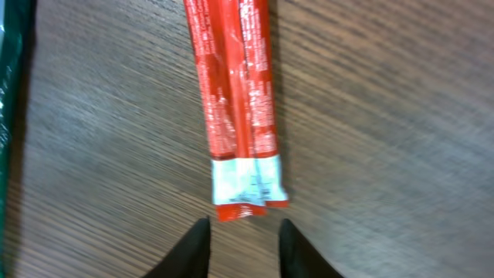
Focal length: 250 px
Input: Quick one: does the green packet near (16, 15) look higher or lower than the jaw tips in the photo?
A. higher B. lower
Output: A.
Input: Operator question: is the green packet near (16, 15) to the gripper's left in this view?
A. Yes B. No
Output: A.
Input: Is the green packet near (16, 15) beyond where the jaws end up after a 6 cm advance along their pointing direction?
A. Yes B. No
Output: B.
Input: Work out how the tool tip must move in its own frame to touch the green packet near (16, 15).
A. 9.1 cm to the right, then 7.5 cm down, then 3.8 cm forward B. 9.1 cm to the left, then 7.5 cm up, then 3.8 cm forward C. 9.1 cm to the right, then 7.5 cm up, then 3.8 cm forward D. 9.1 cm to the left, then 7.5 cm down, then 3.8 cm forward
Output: B.
